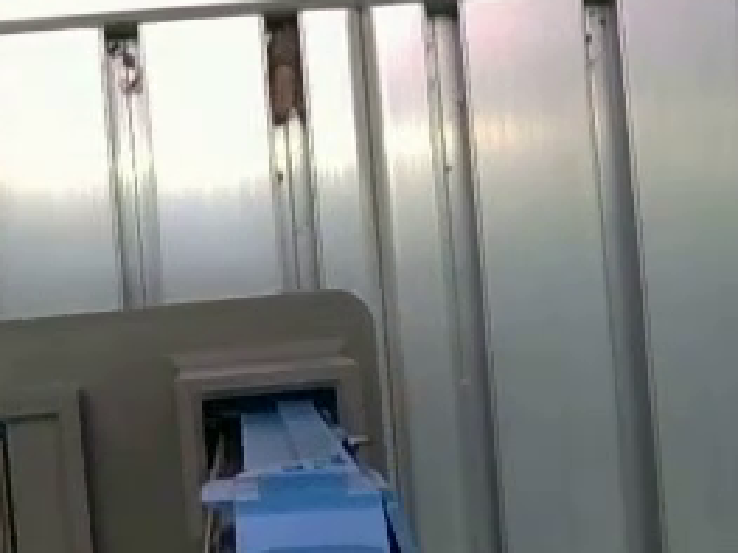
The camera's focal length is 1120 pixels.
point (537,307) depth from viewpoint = 28.5 centimeters
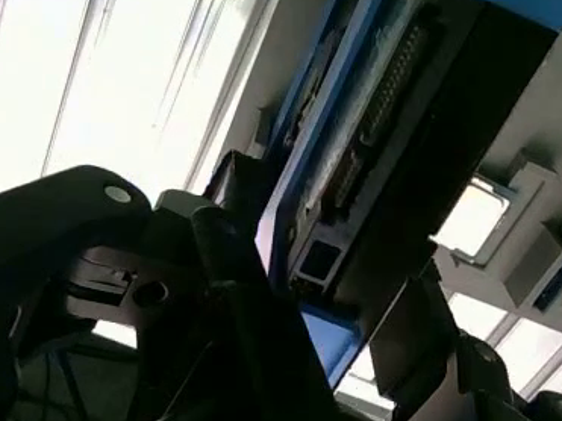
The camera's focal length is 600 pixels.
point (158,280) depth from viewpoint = 10.4 centimeters
